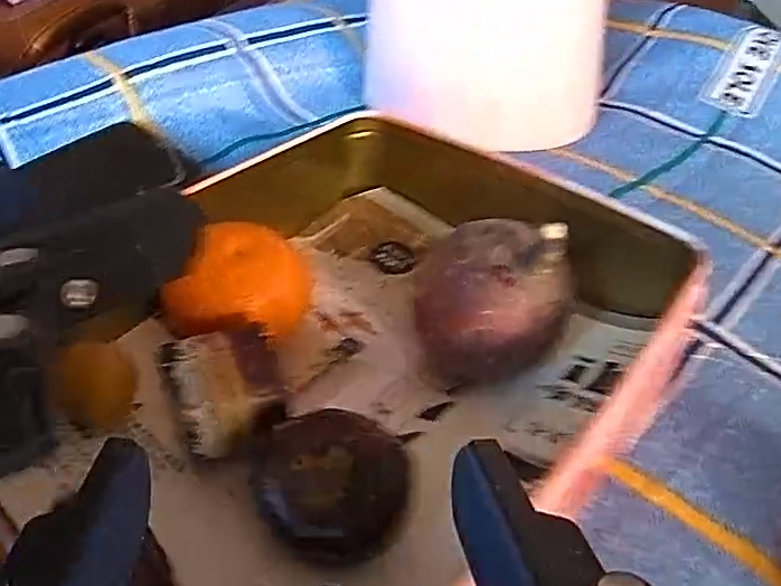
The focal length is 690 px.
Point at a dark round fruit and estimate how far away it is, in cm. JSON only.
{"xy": [328, 488], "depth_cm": 15.4}
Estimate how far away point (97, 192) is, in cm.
29.9
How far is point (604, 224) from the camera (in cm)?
21.2
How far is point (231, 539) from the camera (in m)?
0.169
